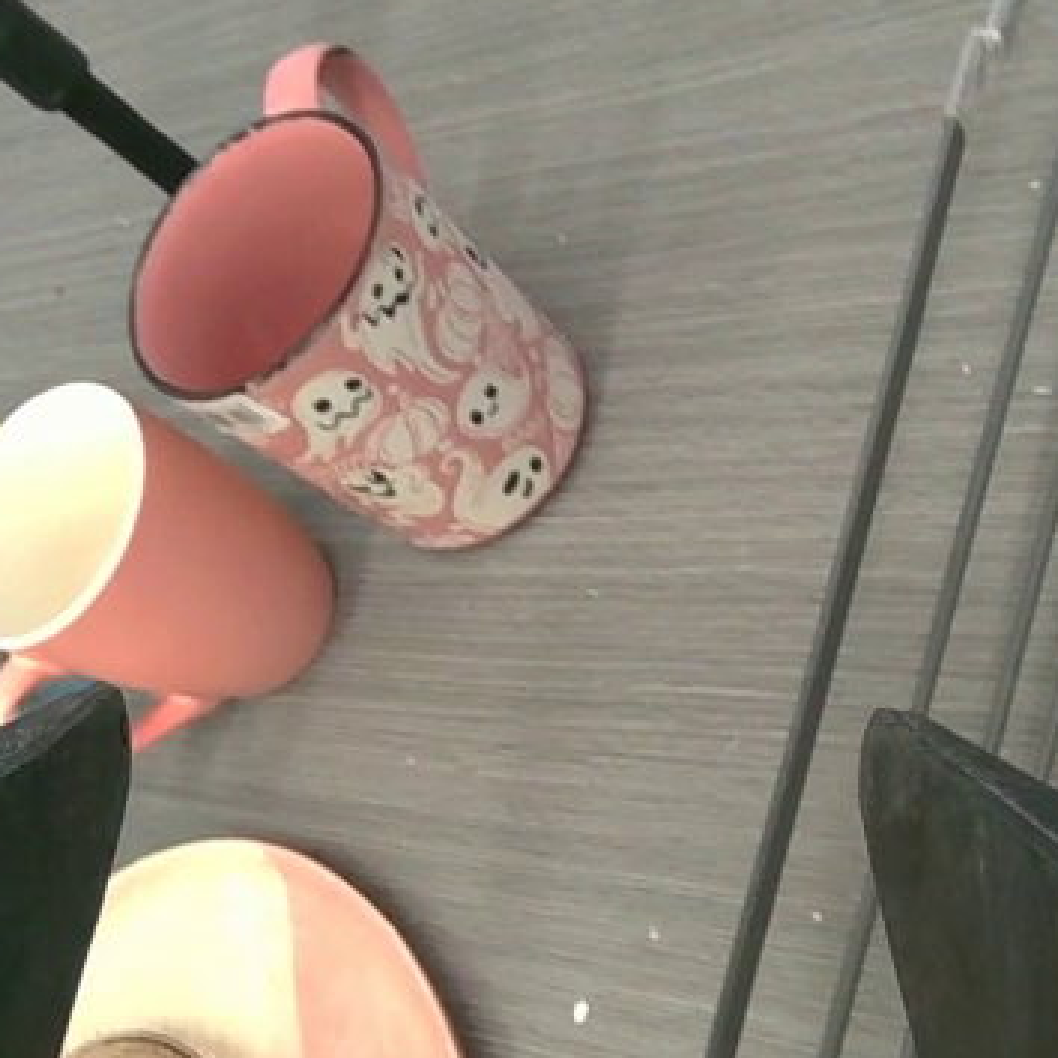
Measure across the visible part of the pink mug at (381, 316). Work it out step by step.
Actual size ≈ 13.6 cm
Edges: (195, 174), (570, 461)
Apparent size = √((570 - 195)² + (461 - 174)²) = 472 px
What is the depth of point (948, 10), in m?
0.392
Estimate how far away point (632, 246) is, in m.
0.425
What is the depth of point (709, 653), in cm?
36.3
